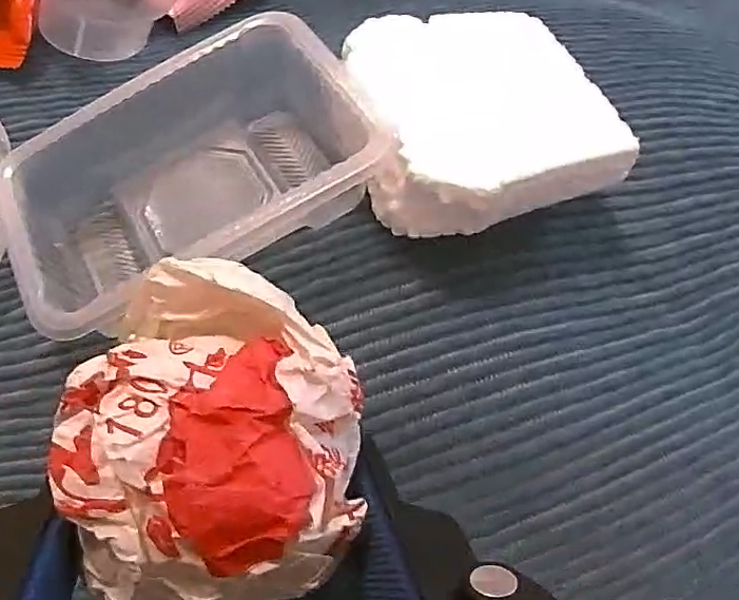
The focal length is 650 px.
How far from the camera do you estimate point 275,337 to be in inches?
4.14

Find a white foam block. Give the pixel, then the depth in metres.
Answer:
(493, 127), 0.139 metres

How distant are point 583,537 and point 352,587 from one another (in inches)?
1.90

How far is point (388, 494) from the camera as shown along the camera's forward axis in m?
0.100

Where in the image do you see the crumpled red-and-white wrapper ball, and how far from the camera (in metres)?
(214, 453), 0.087 metres

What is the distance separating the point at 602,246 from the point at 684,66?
113 mm

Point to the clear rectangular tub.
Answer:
(193, 169)

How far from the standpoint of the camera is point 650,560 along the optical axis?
0.120m

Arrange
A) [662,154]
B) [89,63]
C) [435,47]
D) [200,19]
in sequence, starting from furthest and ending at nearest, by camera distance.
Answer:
1. [200,19]
2. [89,63]
3. [662,154]
4. [435,47]

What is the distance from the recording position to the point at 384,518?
0.095 m

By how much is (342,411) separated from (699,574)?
0.297 feet

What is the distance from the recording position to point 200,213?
0.154 meters

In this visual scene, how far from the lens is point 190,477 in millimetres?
85

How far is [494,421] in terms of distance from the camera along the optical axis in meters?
0.134

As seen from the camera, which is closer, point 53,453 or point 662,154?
point 53,453

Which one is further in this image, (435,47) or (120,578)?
(435,47)

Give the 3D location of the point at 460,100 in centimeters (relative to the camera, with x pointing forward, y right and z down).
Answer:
(14.3, 2.2, -4.5)

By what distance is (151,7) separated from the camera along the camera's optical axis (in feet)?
0.727

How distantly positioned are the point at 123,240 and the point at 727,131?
0.655ft

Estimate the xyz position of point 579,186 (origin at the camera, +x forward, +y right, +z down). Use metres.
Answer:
(0.143, 0.049, -0.025)
